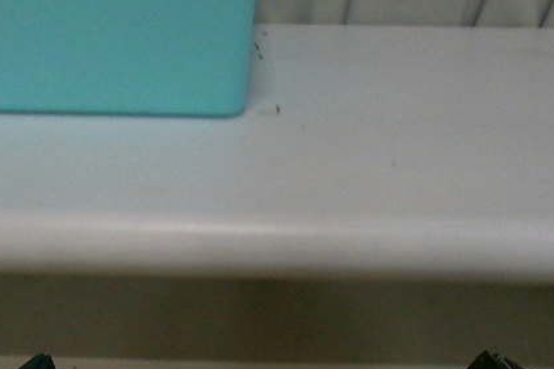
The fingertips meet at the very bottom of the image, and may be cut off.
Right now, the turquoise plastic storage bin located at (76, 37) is 0.262 metres from the gripper tips.
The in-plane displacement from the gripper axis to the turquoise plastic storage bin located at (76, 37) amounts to 0.087 metres to the left and 0.024 metres up.
